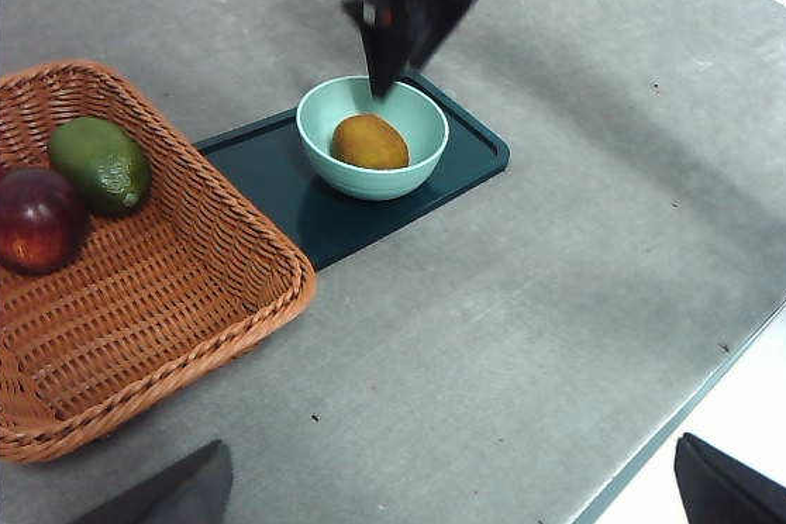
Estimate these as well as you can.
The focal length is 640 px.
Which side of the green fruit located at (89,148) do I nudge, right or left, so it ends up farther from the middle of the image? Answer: right
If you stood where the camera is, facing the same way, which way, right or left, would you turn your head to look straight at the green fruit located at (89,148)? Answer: left
